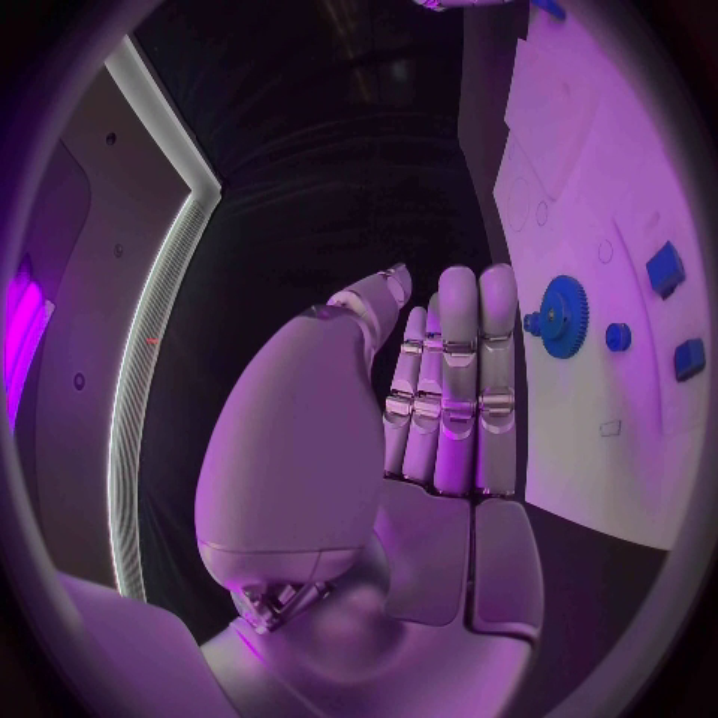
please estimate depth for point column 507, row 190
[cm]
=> 21.9 centimeters
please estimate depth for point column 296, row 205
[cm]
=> 81.3 centimeters
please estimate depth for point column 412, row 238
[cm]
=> 63.3 centimeters
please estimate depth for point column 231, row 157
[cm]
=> 97.5 centimeters
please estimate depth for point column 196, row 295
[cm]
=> 96.3 centimeters
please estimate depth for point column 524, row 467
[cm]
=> 18.8 centimeters
